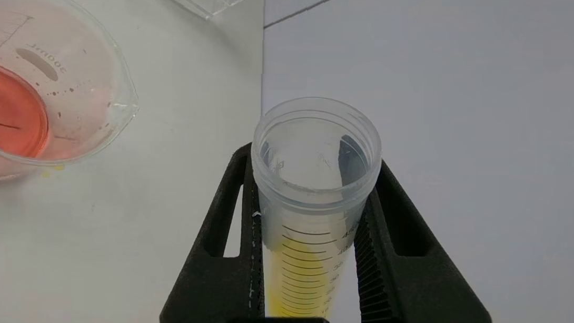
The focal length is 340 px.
Q1. Looking at this photo, what's the depth of the surface at (119, 6)?
Options: 291 mm | 408 mm
A1. 291 mm

Q2. Measure the straight-line distance from the surface at (417, 74) to the surface at (554, 322).
Options: 381 mm | 220 mm
A2. 220 mm

Q3. Need the farther of the surface at (550, 273) and the surface at (393, 148) from the camera.
Options: the surface at (393, 148) | the surface at (550, 273)
A3. the surface at (393, 148)

Q4. Report the depth value at the surface at (488, 185).
Options: 274 mm | 407 mm | 185 mm | 124 mm
A4. 274 mm

Q5. What's the camera's distance to the surface at (332, 244)?
Options: 49 mm | 102 mm | 215 mm
A5. 102 mm

Q6. What's the distance from my viewpoint to the surface at (554, 322)?
Options: 157 mm | 104 mm | 235 mm | 353 mm
A6. 235 mm

Q7. For this image, determine the depth of the surface at (417, 74).
Options: 327 mm | 183 mm
A7. 327 mm

